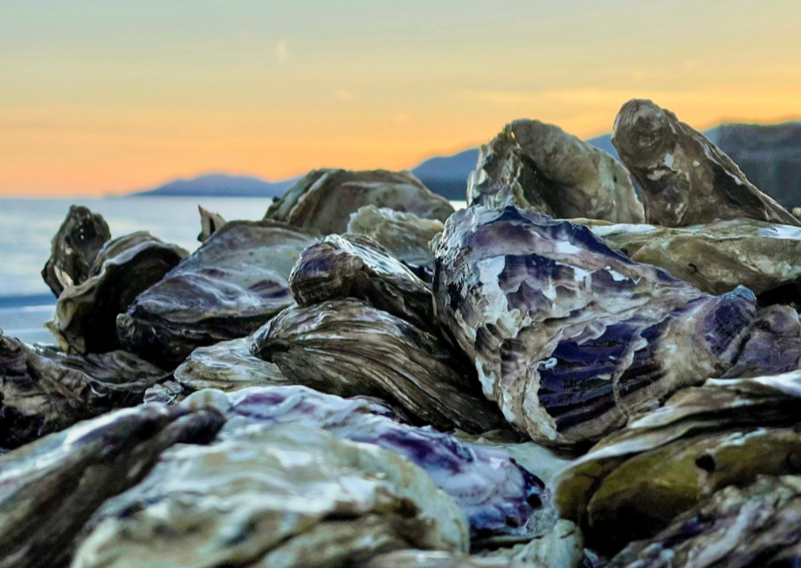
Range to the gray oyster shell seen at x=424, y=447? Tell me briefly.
It's 0.302 m away.
